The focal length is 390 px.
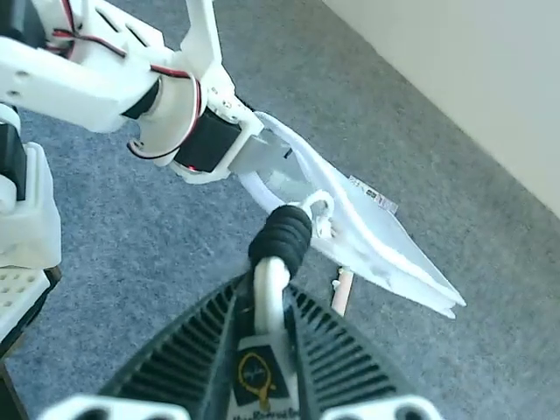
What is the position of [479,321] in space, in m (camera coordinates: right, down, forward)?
(0.182, 0.106, 0.379)

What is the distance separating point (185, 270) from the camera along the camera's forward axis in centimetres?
32.0

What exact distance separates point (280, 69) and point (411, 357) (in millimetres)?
350

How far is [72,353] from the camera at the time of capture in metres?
0.27

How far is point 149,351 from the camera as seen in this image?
0.297 feet

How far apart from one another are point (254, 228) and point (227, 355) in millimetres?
260

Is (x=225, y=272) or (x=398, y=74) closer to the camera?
(x=225, y=272)

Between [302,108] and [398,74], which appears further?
[398,74]

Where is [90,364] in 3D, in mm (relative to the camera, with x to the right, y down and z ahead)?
(-134, 104, 268)

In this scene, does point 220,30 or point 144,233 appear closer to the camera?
point 144,233

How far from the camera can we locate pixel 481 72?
1.602 feet

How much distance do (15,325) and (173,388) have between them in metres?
0.24

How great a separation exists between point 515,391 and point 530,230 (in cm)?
19.1

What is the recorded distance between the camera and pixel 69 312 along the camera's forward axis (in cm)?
28.0

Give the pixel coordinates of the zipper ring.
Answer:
[319, 210]

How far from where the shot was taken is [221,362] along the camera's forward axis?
9.4 centimetres

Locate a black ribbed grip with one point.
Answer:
(280,241)

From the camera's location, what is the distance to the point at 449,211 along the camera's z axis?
1.435ft

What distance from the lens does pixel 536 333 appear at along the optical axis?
1.281ft
